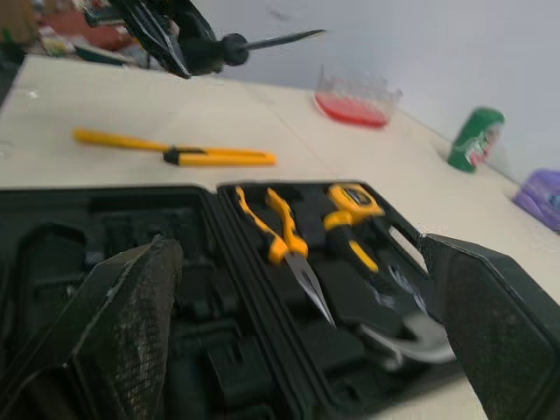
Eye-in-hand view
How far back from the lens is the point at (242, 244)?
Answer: 26.1 centimetres
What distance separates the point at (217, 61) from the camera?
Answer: 27.9 centimetres
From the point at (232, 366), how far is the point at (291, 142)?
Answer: 38.9 centimetres
